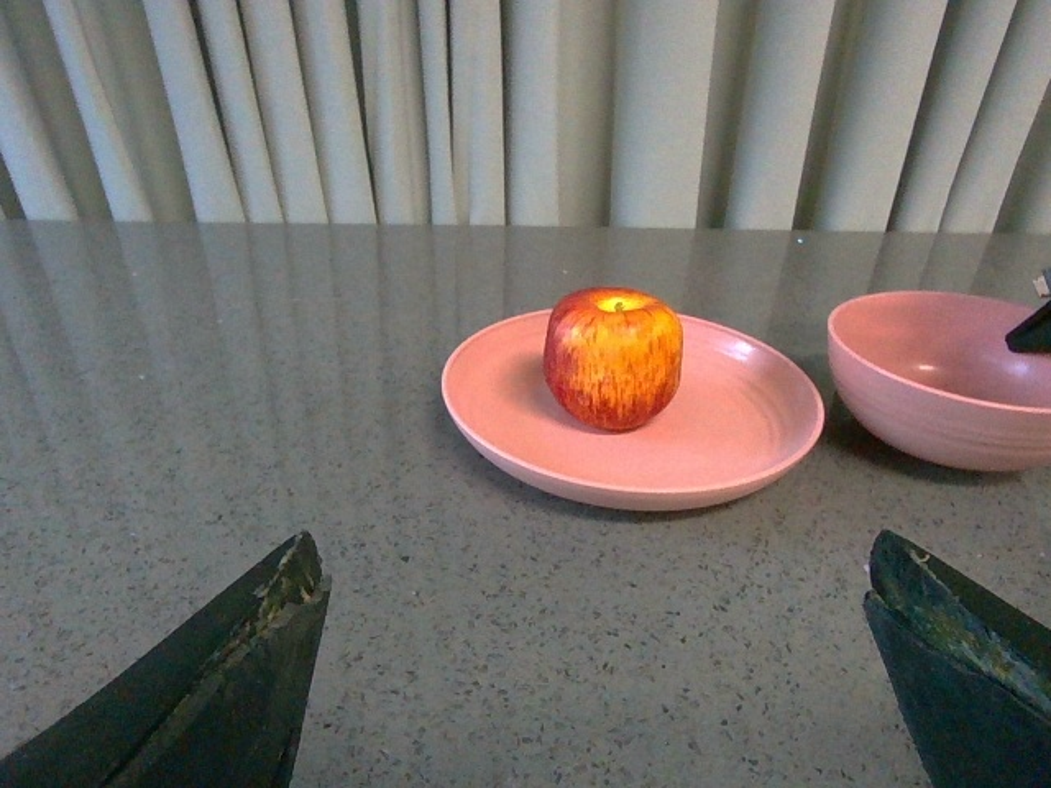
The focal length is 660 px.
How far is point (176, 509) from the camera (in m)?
0.29
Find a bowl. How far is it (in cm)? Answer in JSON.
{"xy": [904, 384], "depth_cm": 28.6}
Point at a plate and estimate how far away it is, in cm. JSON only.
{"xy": [743, 419], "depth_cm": 34.7}
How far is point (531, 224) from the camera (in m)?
0.72
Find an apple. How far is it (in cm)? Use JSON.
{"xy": [614, 337], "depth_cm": 30.5}
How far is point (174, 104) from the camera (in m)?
0.64
